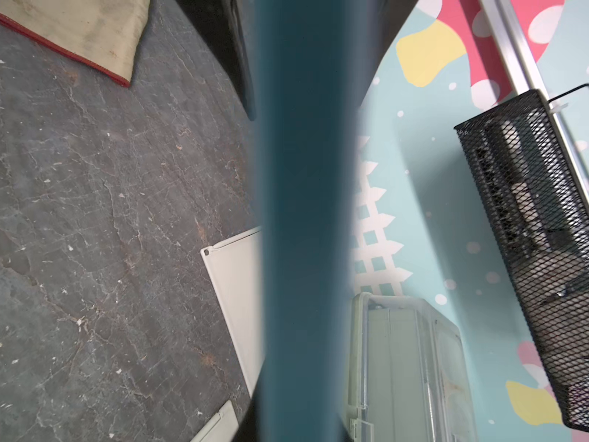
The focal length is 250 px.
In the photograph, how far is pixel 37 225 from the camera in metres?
0.245

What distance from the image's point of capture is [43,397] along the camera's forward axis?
8.72 inches

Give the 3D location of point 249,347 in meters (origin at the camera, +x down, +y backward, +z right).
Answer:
(0.182, -0.384, -0.070)

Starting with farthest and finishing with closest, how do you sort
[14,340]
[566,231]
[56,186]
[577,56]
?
[577,56]
[566,231]
[56,186]
[14,340]

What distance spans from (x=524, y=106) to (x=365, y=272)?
418 millimetres

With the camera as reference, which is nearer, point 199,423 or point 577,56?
point 199,423

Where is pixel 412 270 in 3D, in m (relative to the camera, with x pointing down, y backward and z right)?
(0.103, -0.558, 0.263)

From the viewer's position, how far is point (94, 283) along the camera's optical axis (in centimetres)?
26.6

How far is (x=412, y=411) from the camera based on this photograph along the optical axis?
34.9 centimetres

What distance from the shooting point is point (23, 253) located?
0.766 feet

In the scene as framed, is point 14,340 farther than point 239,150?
No

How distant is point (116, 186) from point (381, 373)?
0.454 m

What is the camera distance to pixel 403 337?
1.304ft

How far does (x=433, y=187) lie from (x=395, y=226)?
0.111 metres

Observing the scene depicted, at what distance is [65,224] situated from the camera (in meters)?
0.261

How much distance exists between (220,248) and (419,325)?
33.2 centimetres

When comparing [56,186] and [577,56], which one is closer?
[56,186]

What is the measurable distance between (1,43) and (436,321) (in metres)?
0.654

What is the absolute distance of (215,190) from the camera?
16.09 inches

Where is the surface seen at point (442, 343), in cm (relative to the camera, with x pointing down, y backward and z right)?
(17.9, -39.6, 23.2)

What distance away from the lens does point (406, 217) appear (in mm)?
553

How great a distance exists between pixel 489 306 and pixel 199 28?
2.002 feet

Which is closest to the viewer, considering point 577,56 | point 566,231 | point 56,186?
point 56,186
